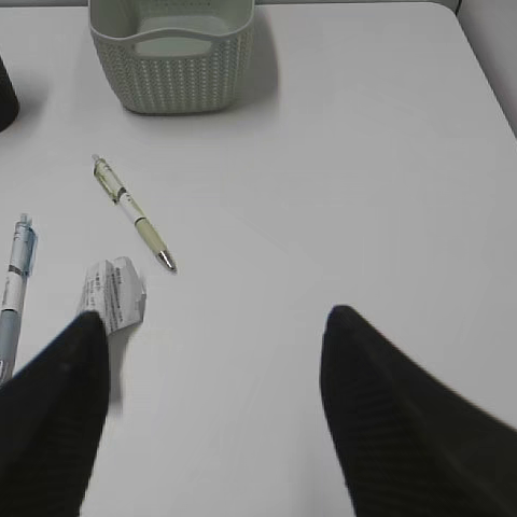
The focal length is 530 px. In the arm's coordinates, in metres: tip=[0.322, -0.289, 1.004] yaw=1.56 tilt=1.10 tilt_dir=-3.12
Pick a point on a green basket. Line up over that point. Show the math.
Green basket: at (171, 65)
Where the gripper would land: below the picture
Error right in the picture: about -0.041 m
Error up in the picture: about 0.345 m
Picture right, in the arm's axes = (cos(yaw), sin(yaw)) = (cos(1.56), sin(1.56)) = (0.011, 1.000)
Picture up, in the arm's axes = (-sin(yaw), cos(yaw)) = (-1.000, 0.011)
Move = error right * picture right + error up * picture up = -0.041 * (0.011, 1.000) + 0.345 * (-1.000, 0.011) = (-0.345, -0.037) m
Target = tip + move = (0.322, -0.289) + (-0.345, -0.037) = (-0.023, -0.326) m
Distance to move = sqrt((-0.345)^2 + (-0.037)^2) = 0.347 m
Lined up to begin with (within 0.02 m)? 0.347 >= 0.02, so no
